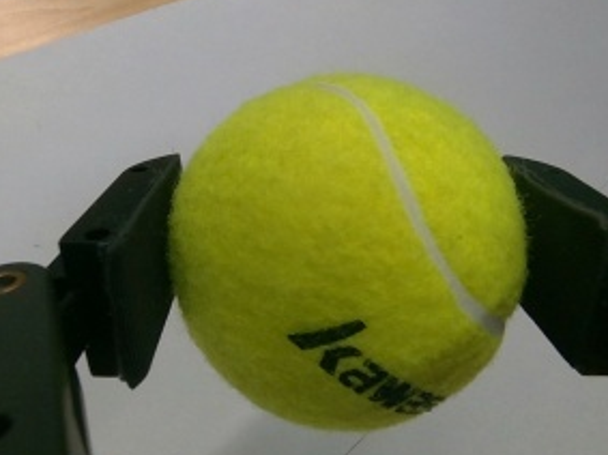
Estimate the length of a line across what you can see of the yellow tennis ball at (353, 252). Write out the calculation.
Real size ≈ 6.7 cm
Edges: (170, 252), (525, 252)
Size in pixels = 525 − 170 = 355 px
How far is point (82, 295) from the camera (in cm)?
7.8
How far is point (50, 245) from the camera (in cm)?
22.1
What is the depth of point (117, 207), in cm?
8.6
